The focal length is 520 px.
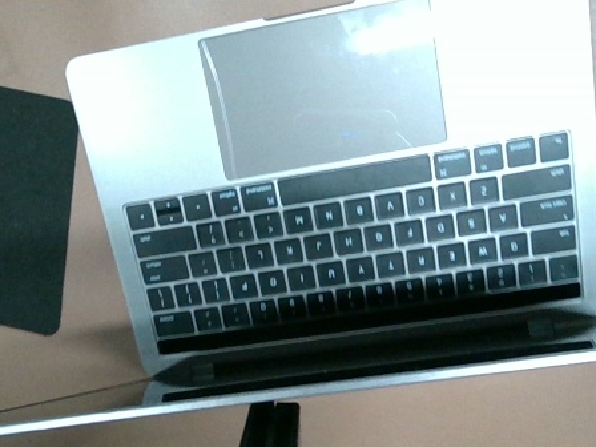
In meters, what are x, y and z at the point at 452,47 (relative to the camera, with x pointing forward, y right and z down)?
(0.292, 0.088, -0.100)

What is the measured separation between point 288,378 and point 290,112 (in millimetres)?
162

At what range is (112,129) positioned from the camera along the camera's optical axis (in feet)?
1.047

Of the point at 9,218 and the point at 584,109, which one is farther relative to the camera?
the point at 9,218

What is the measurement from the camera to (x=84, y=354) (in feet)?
1.174

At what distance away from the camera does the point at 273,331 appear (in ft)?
1.098

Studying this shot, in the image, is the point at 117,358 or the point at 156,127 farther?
the point at 117,358

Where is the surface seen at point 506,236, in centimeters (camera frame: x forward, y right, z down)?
(30.8, 12.6, 0.8)

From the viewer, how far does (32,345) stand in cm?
36.1

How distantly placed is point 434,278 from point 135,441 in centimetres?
24.1

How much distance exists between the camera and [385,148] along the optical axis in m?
0.306

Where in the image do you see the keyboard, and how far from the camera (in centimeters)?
[355,248], 31.8 centimeters

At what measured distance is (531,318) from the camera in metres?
0.317

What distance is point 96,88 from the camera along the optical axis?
31.5 cm

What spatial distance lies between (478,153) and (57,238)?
273 millimetres

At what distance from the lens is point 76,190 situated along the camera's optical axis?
336mm

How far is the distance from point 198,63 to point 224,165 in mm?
61

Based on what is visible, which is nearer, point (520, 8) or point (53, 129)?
point (520, 8)
